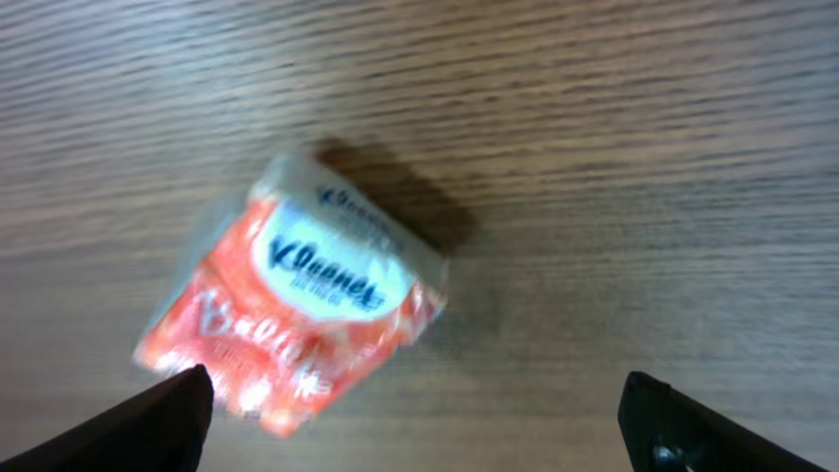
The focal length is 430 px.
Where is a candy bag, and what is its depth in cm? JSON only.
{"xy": [310, 282], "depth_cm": 9.9}
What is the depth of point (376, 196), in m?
0.121
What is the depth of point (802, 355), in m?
0.125
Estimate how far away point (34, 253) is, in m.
0.145
